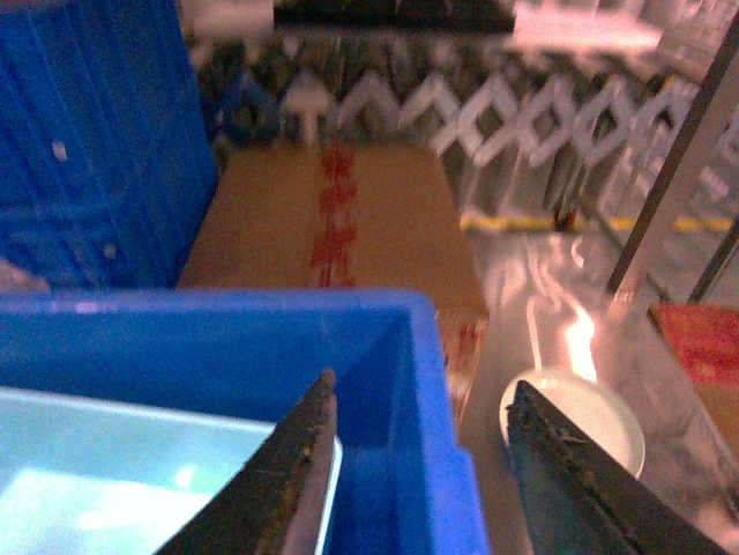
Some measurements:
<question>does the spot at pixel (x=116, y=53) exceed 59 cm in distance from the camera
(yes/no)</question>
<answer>No</answer>
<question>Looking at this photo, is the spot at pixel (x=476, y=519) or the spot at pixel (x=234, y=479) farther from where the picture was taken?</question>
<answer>spot at pixel (x=476, y=519)</answer>
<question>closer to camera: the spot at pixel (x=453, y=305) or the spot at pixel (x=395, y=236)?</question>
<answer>spot at pixel (x=453, y=305)</answer>
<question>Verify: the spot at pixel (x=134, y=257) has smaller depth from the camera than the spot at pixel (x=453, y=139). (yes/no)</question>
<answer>Yes</answer>
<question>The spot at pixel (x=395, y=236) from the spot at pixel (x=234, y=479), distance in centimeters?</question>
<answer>62.1</answer>
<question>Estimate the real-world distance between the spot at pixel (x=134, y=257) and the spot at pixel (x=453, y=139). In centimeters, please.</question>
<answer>65.1</answer>
